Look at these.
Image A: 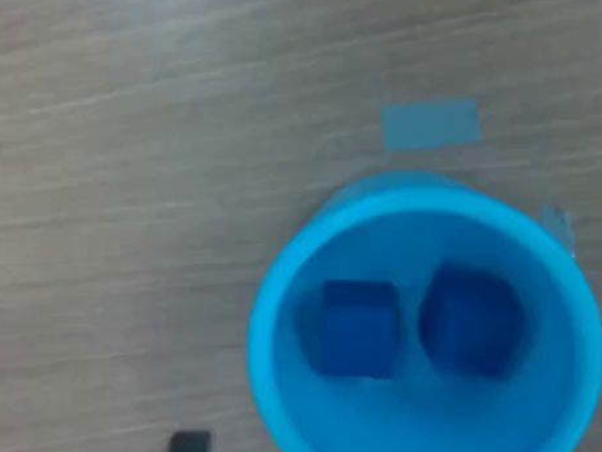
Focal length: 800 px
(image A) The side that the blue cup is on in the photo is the right.
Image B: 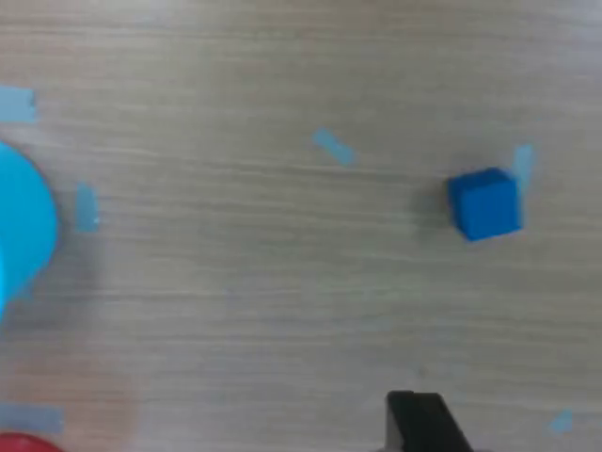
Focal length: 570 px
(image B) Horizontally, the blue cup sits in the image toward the left.
